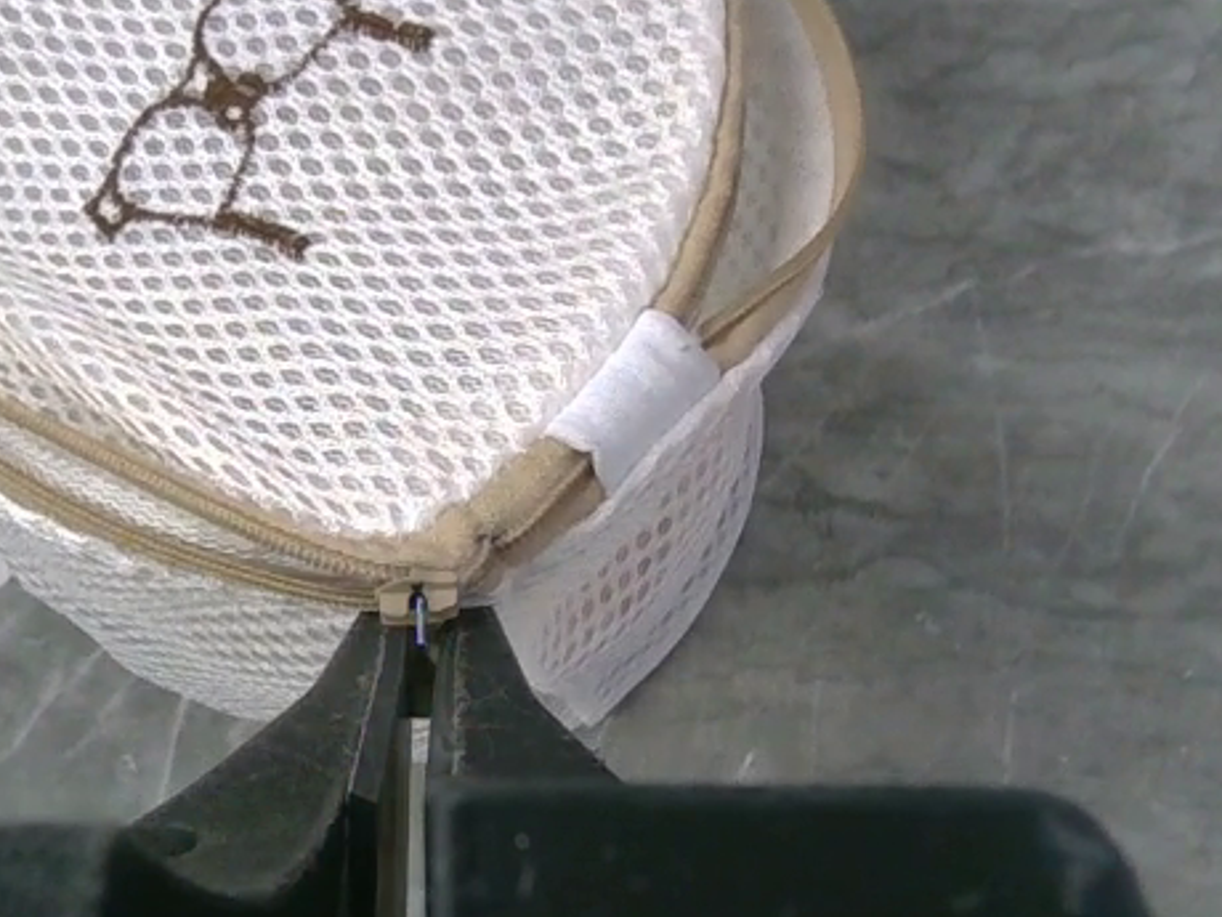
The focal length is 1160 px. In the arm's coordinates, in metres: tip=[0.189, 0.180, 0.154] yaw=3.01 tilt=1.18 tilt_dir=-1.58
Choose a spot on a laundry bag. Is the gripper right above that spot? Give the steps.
Laundry bag: at (309, 333)
Where the gripper would land: (637, 719)
Gap right in the picture ≈ -0.017 m
Gap up in the picture ≈ 0.040 m
Picture right, in the arm's axes = (cos(yaw), sin(yaw)) = (cos(3.01), sin(3.01)) = (-0.991, 0.131)
Picture up, in the arm's axes = (-sin(yaw), cos(yaw)) = (-0.131, -0.991)
Move = gap right × picture right + gap up × picture up = -0.017 × (-0.991, 0.131) + 0.040 × (-0.131, -0.991) = (0.012, -0.042) m
Target = tip + move = (0.189, 0.180) + (0.012, -0.042) = (0.201, 0.138) m
Length of the move = √(0.012² + (-0.042)²) = 0.044 m
Lined up (within 0.02 m)? 0.044 ≥ 0.02, so no
